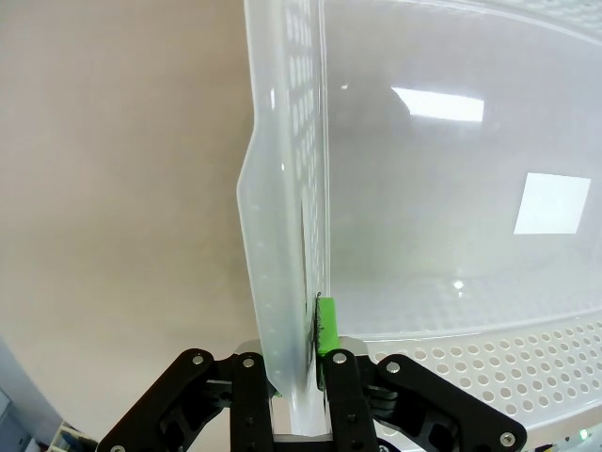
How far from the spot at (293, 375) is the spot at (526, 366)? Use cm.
15.2
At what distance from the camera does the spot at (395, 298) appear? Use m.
0.192
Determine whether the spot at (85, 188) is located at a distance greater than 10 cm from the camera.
Yes
